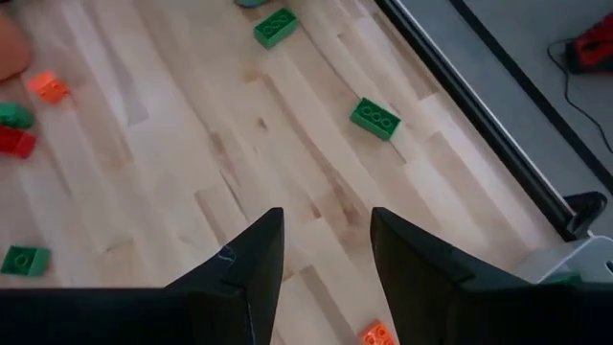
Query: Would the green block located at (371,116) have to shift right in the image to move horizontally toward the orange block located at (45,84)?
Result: no
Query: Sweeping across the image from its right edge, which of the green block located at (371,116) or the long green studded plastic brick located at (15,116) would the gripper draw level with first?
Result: the green block
